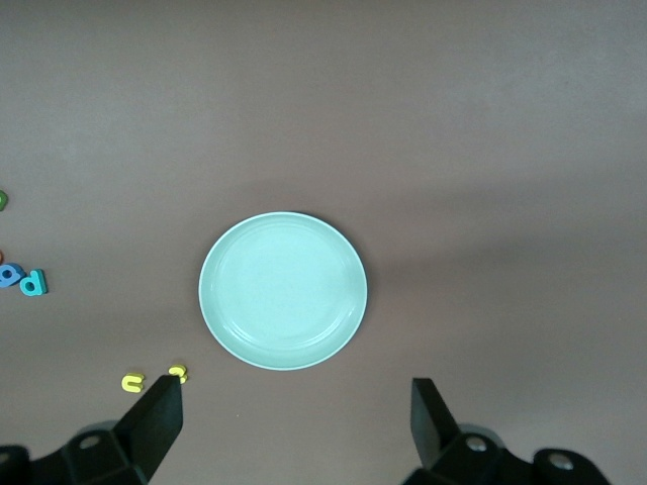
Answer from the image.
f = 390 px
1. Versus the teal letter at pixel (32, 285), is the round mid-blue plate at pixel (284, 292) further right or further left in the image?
Right
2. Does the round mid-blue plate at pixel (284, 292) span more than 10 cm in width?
Yes
